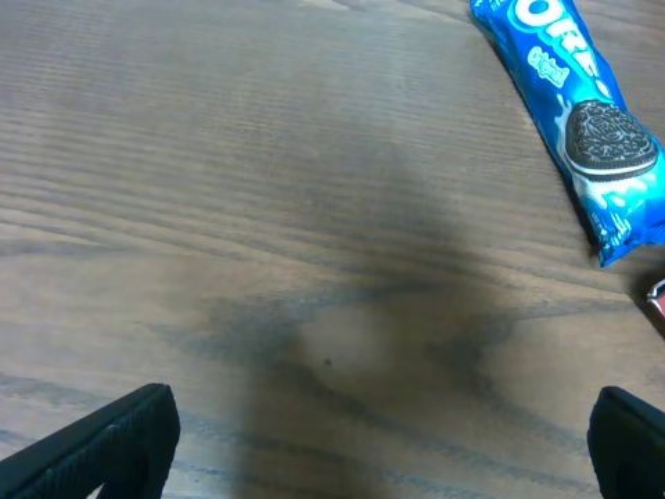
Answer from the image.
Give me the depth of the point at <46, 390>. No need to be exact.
0.20 metres.
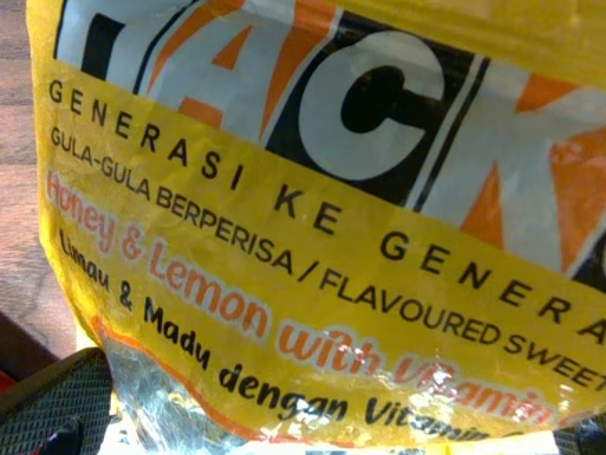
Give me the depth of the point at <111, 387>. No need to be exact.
0.10 metres.
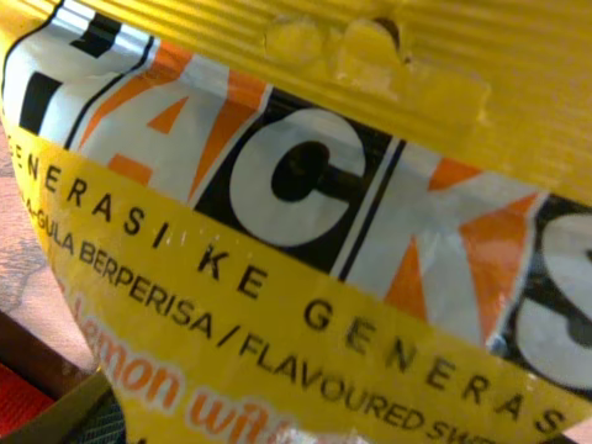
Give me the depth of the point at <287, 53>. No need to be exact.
0.07 metres.
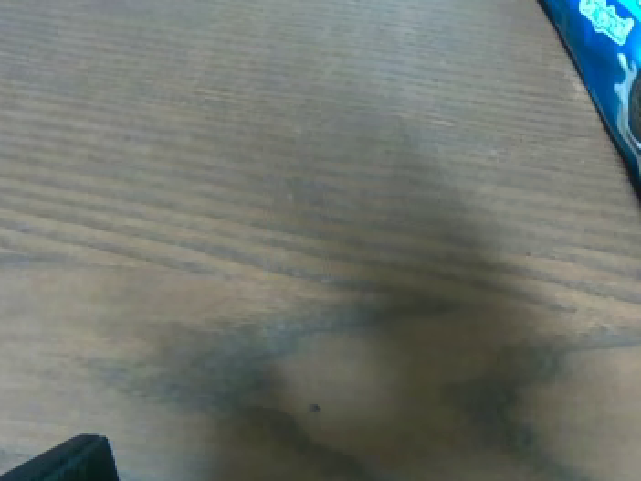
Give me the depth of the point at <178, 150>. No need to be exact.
0.24 metres.
